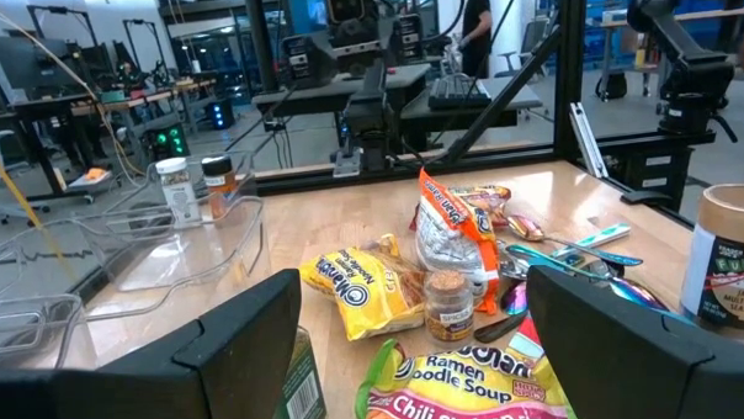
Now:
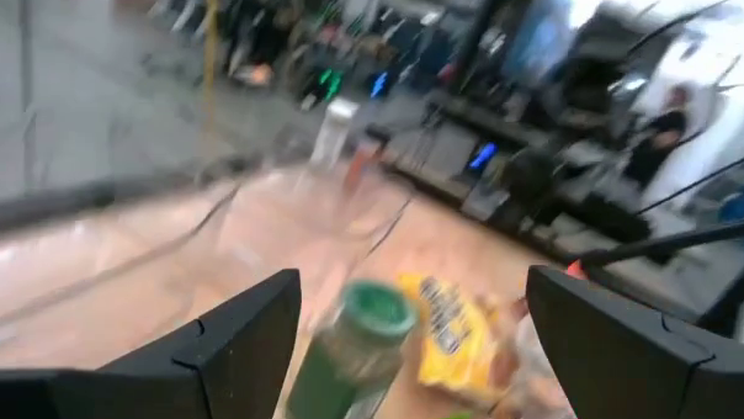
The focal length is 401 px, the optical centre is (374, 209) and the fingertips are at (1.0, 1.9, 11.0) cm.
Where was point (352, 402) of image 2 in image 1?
[291, 392]
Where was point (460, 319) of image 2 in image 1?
[359, 271]
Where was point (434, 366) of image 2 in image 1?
[356, 322]
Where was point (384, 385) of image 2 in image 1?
[308, 363]
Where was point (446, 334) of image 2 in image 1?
[353, 290]
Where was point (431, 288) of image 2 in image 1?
[324, 264]
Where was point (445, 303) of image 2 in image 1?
[341, 267]
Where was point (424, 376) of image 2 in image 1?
[352, 334]
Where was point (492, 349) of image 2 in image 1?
[397, 276]
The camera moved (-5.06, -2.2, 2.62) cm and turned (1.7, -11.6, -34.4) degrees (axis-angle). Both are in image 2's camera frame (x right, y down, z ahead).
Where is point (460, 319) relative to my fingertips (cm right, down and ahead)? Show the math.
Match in image 1: (359, 271)
Lens distortion: small
With the camera's turn undone = (359, 271) rotated by (-1.7, 11.6, 34.4) degrees = (400, 287)
Shift in x = 400 - 460 = -60 px
Pixels from centre = 400 - 374 = 26 px
Depth = (focal length * move right - pixels from centre * move ahead) / shift = (401 * (-5.06) - 26 * 2.62) / (-60) = (-2029.06 - 68.12) / (-60) = -2097.18 / (-60) = 35.0 cm
Right of the camera = (x - centre x) * depth / focal length = (460 - 374) * 35.0 / 401 = 7.5 cm
Down from the camera = (y - centre y) * depth / focal length = (319 - 209) * 35.0 / 401 = 9.6 cm
From the fingertips = (right, down, depth) - fingertips = (7.5, 9.6, 35.0) - (1.0, 1.9, 11.0) = (6.5, 7.7, 24.0) cm
Between the fingers? no
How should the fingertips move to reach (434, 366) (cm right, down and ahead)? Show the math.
Match in image 1: (356, 322)
Lens distortion: small
With the camera's turn undone = (356, 322) rotated by (-1.7, 11.6, 34.4) degrees = (368, 327)
Shift in x = 368 - 434 = -66 px
Pixels from centre = 368 - 374 = -6 px
Depth = (focal length * move right - pixels from centre * move ahead) / shift = (401 * (-5.06) - (-6) * 2.62) / (-66) = (-2029.06 - (-15.72)) / (-66) = -2013.34 / (-66) = 30.5 cm
Right of the camera = (x - centre x) * depth / focal length = (434 - 374) * 30.5 / 401 = 4.6 cm
Down from the camera = (y - centre y) * depth / focal length = (366 - 209) * 30.5 / 401 = 11.9 cm
From the fingertips = (right, down, depth) - fingertips = (4.6, 11.9, 30.5) - (1.0, 1.9, 11.0) = (3.6, 10.0, 19.5) cm
Between the fingers? no
